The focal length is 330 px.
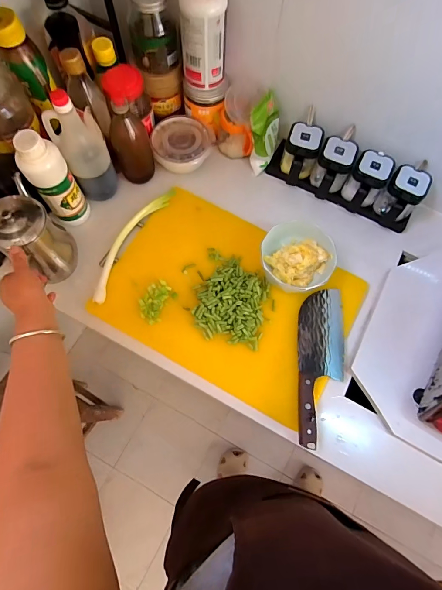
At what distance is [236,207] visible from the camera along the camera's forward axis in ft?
2.50

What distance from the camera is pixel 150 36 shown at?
65.4 cm

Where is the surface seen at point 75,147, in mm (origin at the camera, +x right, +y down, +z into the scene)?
(-267, -268, 608)

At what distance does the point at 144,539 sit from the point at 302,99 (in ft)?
4.69

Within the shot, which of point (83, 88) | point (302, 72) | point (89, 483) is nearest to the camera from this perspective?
point (89, 483)

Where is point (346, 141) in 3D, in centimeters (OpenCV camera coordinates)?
(25.9, -31.5, 69.2)

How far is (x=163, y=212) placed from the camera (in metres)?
0.71

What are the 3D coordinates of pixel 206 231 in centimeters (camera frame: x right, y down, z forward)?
(-3.1, -13.4, 70.4)

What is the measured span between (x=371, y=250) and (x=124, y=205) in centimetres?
55.2

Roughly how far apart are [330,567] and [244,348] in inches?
14.95

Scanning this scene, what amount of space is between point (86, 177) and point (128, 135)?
11.6cm

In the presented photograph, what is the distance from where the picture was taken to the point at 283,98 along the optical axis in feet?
2.30

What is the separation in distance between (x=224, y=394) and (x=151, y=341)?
17.2 centimetres

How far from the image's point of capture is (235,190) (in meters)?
0.77

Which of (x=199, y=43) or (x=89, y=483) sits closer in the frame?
(x=89, y=483)

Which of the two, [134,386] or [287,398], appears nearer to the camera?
[287,398]

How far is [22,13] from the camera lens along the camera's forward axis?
2.089ft

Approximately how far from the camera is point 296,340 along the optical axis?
0.62 m

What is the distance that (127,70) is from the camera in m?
0.64

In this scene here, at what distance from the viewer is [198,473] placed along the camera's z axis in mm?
1250

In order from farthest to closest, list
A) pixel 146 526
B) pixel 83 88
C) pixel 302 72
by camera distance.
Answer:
pixel 146 526 > pixel 302 72 > pixel 83 88

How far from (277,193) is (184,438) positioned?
1012 millimetres

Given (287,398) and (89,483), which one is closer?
(89,483)
